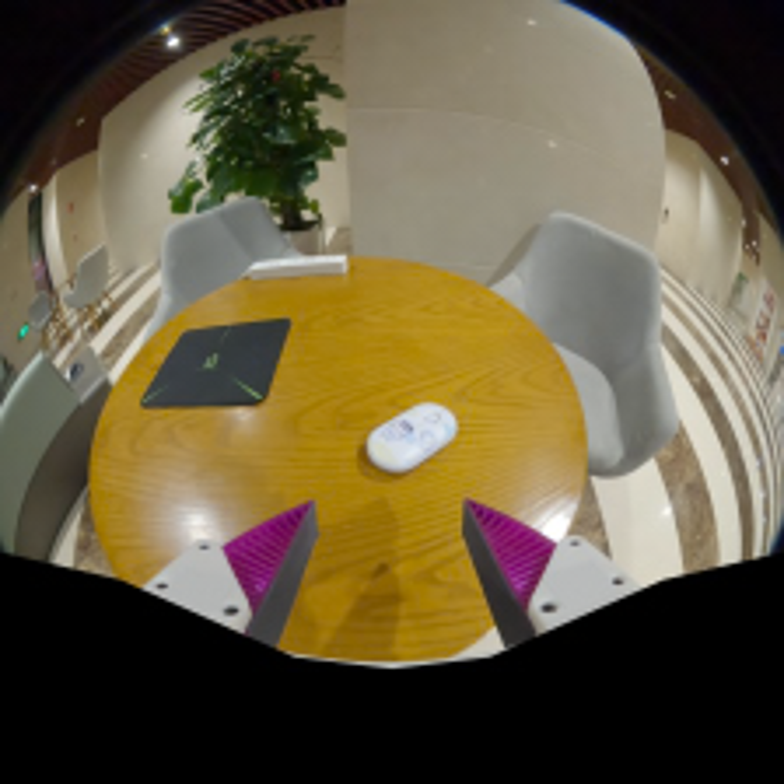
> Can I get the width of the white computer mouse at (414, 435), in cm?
5.2 cm
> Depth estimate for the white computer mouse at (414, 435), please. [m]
0.313 m
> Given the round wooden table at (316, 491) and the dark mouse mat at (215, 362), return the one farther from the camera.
the dark mouse mat
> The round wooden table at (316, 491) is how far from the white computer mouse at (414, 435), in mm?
116 mm
